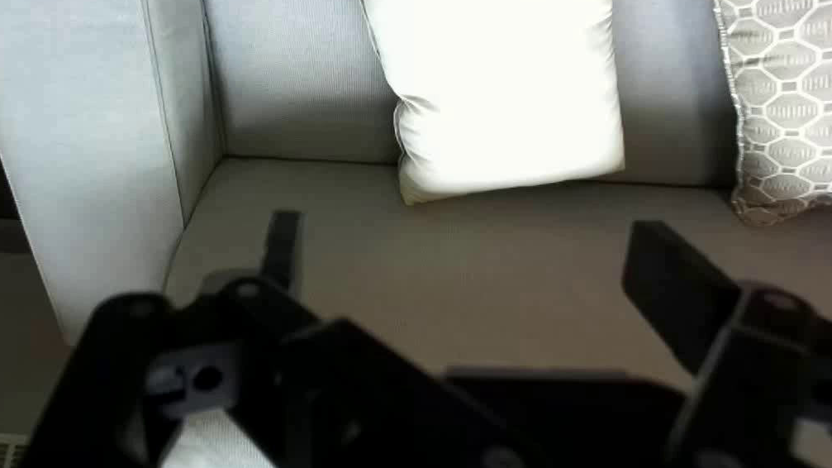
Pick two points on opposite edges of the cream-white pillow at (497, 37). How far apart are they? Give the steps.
Actual size ≈ 24.5 cm
Opposite edges: (375, 43), (611, 32)
Size in pixels = √((611 − 375)² + (43 − 32)²) = 236 px
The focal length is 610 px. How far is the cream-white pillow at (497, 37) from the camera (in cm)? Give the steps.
Distance = focal length × actual size ÷ size in pixels = 610 × 24.5 ÷ 236 = 63.3 cm
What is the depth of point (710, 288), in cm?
12.5
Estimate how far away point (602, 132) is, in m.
0.691
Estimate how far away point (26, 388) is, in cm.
91.8
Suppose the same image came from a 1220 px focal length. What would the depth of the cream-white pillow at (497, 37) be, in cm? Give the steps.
Distance = focal length × actual size ÷ size in pixels = 1220 × 24.5 ÷ 236 = 126.7 cm
